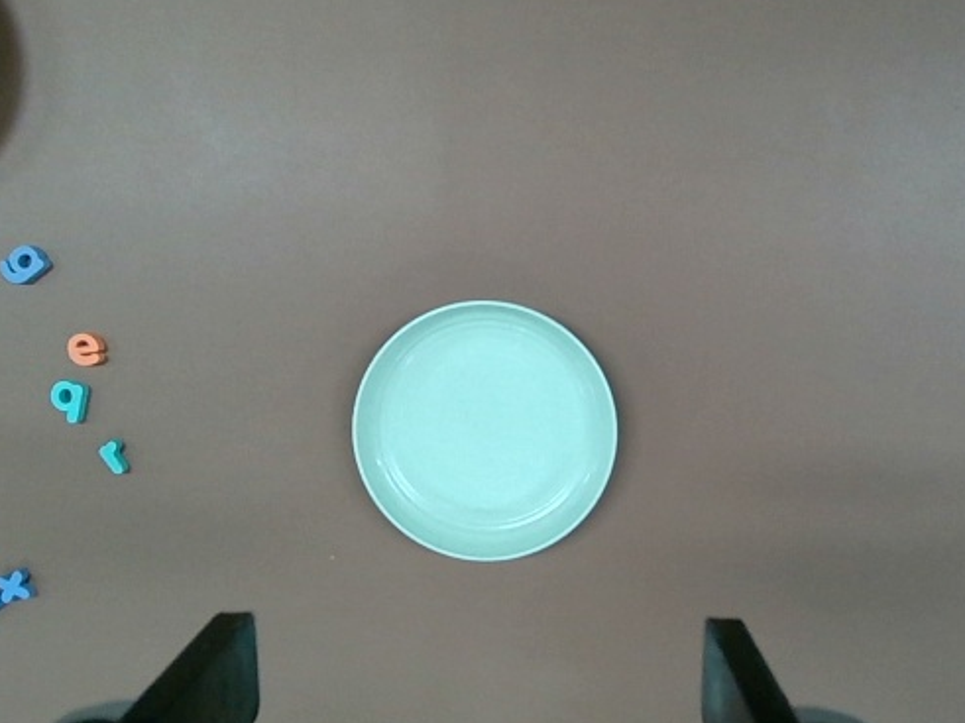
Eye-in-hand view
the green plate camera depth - 0.589 m.
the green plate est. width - 0.198 m.
